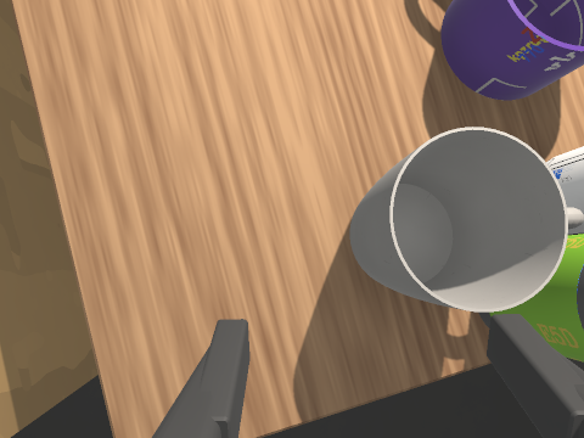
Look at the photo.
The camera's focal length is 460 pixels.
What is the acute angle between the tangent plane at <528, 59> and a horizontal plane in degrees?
89 deg

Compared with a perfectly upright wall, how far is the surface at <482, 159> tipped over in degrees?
2 deg

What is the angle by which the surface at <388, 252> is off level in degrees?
89 deg

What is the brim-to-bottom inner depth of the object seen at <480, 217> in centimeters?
10.1 cm

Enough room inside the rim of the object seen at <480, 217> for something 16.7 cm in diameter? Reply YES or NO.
NO

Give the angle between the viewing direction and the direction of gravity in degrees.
8 deg

